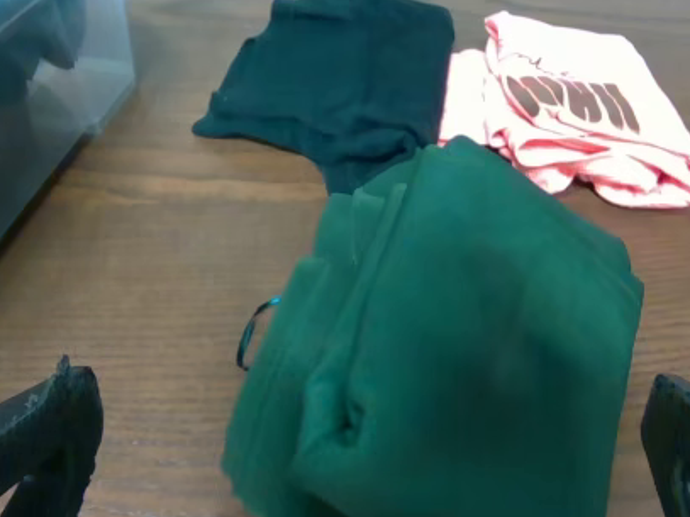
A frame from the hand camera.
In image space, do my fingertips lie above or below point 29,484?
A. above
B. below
A. above
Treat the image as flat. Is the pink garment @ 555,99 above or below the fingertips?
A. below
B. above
B. above
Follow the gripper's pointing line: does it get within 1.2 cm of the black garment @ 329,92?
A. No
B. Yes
A. No
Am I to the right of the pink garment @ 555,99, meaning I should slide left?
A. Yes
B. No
B. No
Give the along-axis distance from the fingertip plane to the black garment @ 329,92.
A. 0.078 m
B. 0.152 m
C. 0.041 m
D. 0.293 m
D. 0.293 m
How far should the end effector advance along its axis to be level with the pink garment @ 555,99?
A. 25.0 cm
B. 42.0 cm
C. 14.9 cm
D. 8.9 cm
A. 25.0 cm
